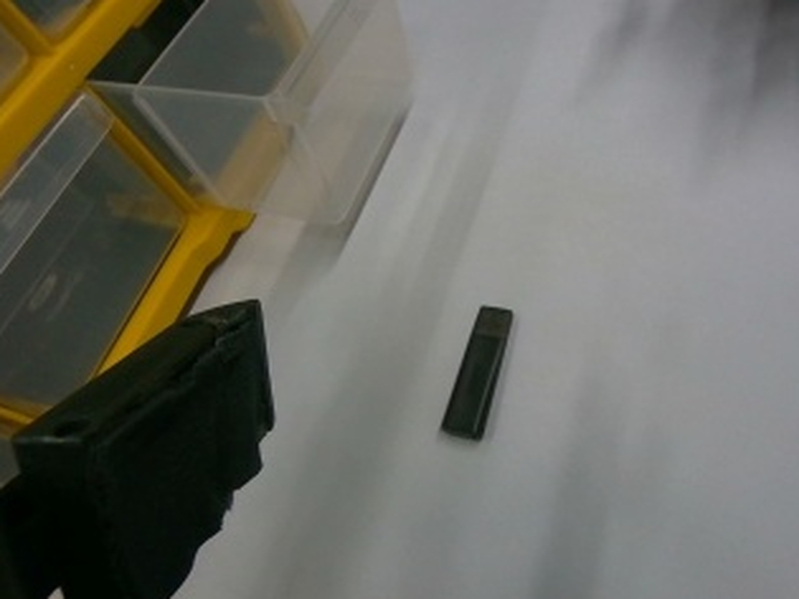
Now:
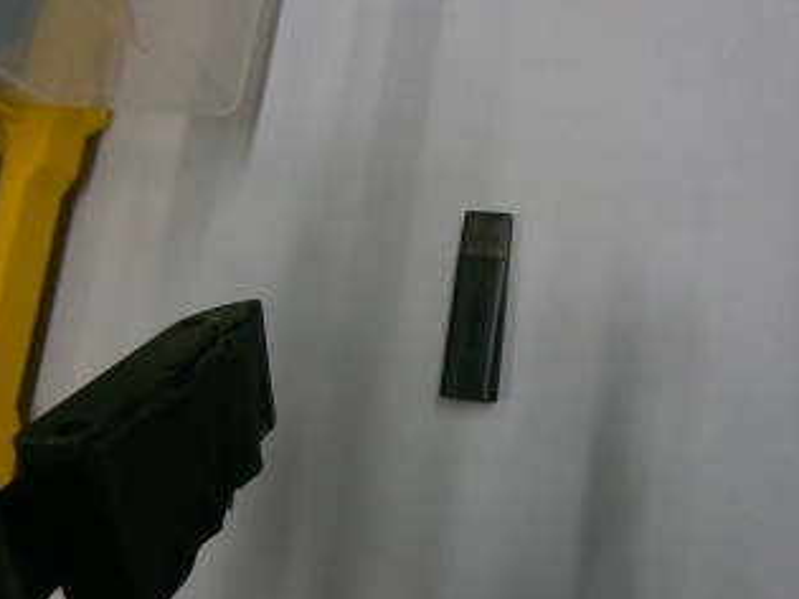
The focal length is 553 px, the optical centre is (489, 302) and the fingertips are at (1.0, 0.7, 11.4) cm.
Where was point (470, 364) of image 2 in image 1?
[466, 406]
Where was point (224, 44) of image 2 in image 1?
[344, 180]
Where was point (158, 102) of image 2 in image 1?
[290, 210]
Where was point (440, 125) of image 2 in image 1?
[473, 252]
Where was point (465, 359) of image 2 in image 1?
[464, 402]
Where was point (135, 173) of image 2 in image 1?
[256, 260]
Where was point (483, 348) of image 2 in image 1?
[478, 397]
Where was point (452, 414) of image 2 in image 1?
[447, 448]
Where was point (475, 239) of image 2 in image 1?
[484, 324]
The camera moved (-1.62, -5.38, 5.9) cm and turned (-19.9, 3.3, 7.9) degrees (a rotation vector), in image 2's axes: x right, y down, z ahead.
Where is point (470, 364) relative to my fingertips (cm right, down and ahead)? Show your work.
In image 1: (466, 406)
Lens distortion: small
With the camera's turn undone = (466, 406) rotated by (19.9, -3.3, -7.9) degrees = (435, 217)
Parallax in y = 217 - 364 = -147 px
Pixels from centre = 217 - 302 = -85 px
Depth = (focal length · move down - pixels from centre · move ahead) / parallax = (553 · (-5.38) - (-85) · 5.9) / (-147) = (-2975.14 - (-501.5)) / (-147) = -2473.64 / (-147) = 16.8 cm
Right of the camera = (x - centre x) · depth / focal length = (470 - 489) · 16.8 / 553 = -0.6 cm
Down from the camera = (y - centre y) · depth / focal length = (364 - 302) · 16.8 / 553 = 1.9 cm
From the fingertips = (right, down, depth) - fingertips = (-0.6, 1.9, 16.8) - (1.0, 0.7, 11.4) = (-1.6, 1.2, 5.4) cm
Between the fingers? no
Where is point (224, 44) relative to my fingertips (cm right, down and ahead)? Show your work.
In image 1: (344, 180)
Lens distortion: small
With the camera's turn undone = (344, 180) rotated by (19.9, -3.3, -7.9) degrees = (252, -23)
Parallax in y = -23 - 44 = -67 px
Pixels from centre = -23 - 302 = -325 px
Depth = (focal length · move down - pixels from centre · move ahead) / parallax = (553 · (-5.38) - (-325) · 5.9) / (-67) = (-2975.14 - (-1917.5)) / (-67) = -1057.64 / (-67) = 15.8 cm
Right of the camera ≈ -7.7 cm
Down from the camera ≈ -7.5 cm
From the fingertips = (right, down, depth) - fingertips = (-7.7, -7.5, 15.8) - (1.0, 0.7, 11.4) = (-8.7, -8.2, 4.4) cm
Between the fingers? no
